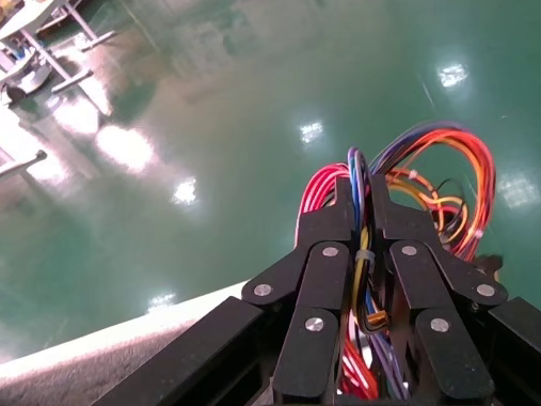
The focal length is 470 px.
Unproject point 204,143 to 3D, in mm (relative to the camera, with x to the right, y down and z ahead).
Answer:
(-376, -347, 2775)

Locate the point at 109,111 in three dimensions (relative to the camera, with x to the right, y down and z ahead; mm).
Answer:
(-1259, -727, 3852)

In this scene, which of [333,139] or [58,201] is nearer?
[333,139]

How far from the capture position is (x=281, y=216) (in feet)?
6.91

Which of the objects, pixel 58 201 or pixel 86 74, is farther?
pixel 86 74

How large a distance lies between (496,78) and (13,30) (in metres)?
4.58

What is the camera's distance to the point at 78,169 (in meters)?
3.36

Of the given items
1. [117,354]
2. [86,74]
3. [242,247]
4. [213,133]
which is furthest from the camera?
[86,74]

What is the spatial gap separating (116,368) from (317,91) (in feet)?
7.06

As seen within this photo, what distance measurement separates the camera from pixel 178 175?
8.805ft

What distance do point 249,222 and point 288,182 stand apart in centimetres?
26.4

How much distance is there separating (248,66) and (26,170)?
1.90 metres

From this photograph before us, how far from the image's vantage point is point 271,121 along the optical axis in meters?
2.58

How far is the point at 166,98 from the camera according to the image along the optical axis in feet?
11.45

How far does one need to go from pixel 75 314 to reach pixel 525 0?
8.589ft

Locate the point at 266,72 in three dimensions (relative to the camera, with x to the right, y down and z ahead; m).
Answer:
(-0.022, -0.837, 2.974)

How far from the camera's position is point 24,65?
502.9cm

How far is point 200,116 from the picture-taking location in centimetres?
301.8

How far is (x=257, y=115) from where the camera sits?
2679 mm

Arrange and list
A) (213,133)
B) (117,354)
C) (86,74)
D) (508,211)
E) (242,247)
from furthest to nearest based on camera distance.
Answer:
(86,74)
(213,133)
(242,247)
(508,211)
(117,354)

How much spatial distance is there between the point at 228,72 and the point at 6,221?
1774 mm

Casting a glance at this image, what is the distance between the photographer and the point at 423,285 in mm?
103

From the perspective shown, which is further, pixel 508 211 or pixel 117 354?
pixel 508 211
